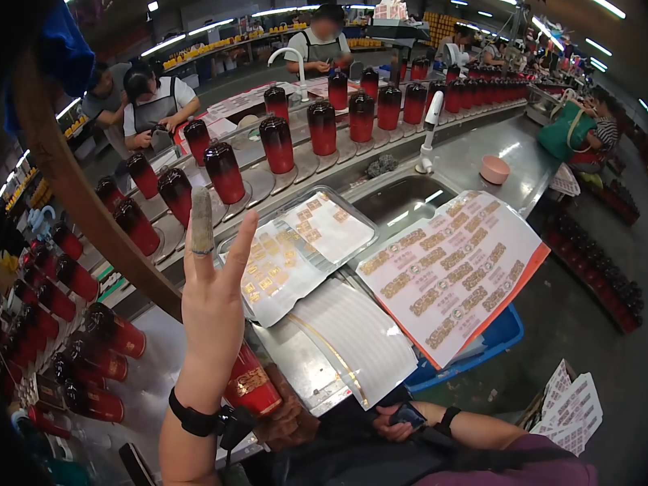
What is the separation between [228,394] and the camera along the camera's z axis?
0.943 ft

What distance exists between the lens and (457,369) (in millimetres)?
666

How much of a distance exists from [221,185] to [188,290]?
0.462 metres

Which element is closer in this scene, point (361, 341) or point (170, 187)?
point (361, 341)

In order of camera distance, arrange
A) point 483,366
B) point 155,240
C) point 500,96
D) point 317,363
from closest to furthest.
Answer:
1. point 317,363
2. point 155,240
3. point 483,366
4. point 500,96

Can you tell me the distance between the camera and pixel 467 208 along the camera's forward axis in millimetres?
600

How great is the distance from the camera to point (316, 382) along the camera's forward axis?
39.4 centimetres

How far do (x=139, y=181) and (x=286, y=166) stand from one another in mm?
545

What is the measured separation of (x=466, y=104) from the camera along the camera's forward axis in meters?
0.967

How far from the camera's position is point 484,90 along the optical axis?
0.991 metres

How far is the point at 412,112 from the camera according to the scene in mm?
830

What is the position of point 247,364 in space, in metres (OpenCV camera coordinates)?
(-0.116, 0.178, 0.326)

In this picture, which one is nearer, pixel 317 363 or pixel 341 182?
pixel 317 363

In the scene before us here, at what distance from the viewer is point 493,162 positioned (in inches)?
26.60

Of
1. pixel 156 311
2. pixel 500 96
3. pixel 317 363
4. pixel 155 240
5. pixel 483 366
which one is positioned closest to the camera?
pixel 317 363

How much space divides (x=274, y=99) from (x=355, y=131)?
0.329 m

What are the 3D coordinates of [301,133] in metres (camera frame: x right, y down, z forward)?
(-0.089, -0.396, 0.846)

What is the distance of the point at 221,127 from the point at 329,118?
59.8 centimetres

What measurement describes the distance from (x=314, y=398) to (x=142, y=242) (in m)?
0.575

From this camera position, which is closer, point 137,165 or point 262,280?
point 262,280

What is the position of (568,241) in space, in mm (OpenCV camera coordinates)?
(1586, -14, 1036)

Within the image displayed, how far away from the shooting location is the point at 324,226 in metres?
0.599

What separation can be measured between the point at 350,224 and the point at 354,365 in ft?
1.036
